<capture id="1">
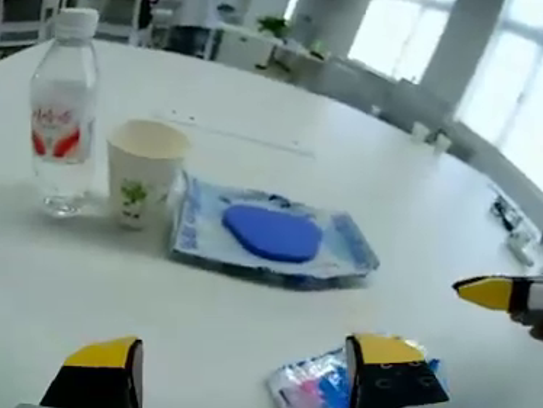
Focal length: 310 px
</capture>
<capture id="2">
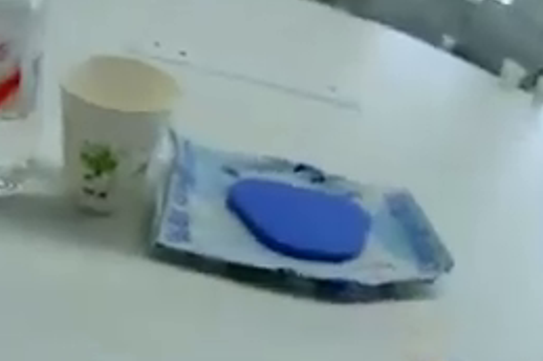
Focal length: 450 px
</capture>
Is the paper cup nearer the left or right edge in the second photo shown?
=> left
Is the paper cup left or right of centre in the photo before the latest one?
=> left
